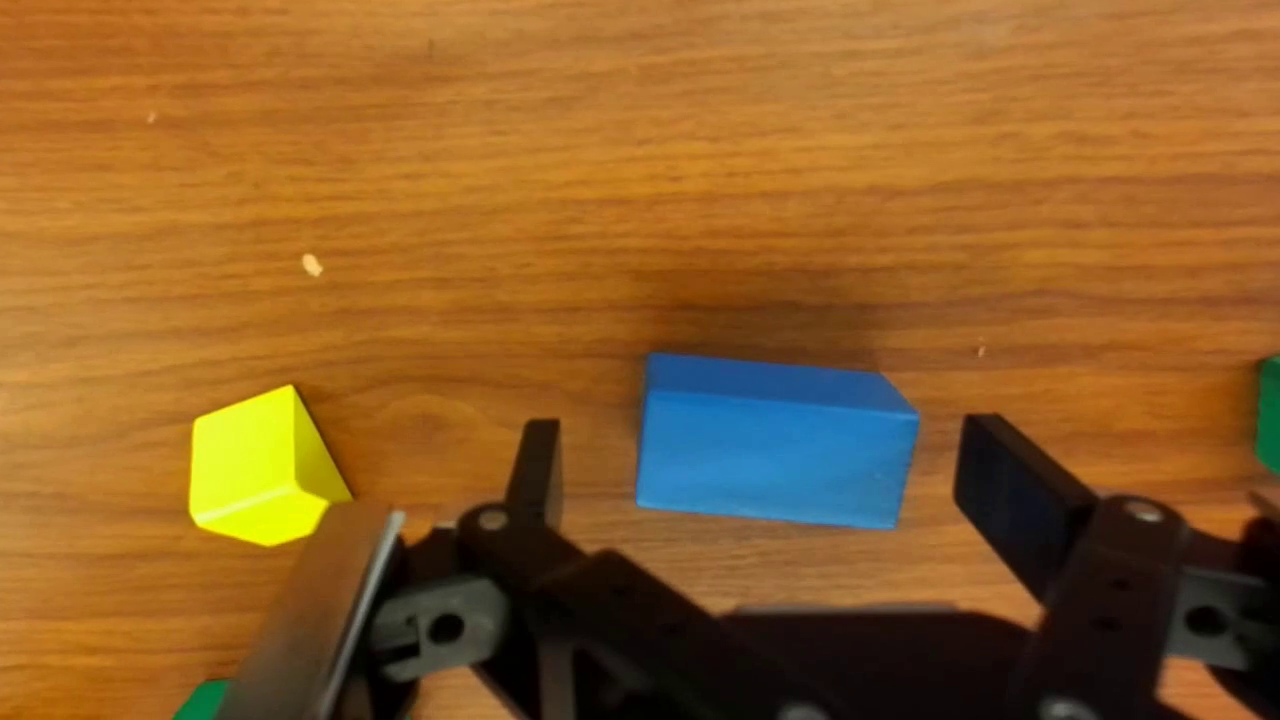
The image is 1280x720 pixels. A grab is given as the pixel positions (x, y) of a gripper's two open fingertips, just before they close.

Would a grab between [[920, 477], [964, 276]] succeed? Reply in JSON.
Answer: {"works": false, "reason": "slips"}

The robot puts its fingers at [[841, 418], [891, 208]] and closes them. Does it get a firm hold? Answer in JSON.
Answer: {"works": false, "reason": "finger_hits_object"}

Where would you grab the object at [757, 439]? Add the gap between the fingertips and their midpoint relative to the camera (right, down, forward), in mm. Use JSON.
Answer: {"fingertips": [[689, 274], [827, 554]], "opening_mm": 85, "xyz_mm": [30, 15, 186]}

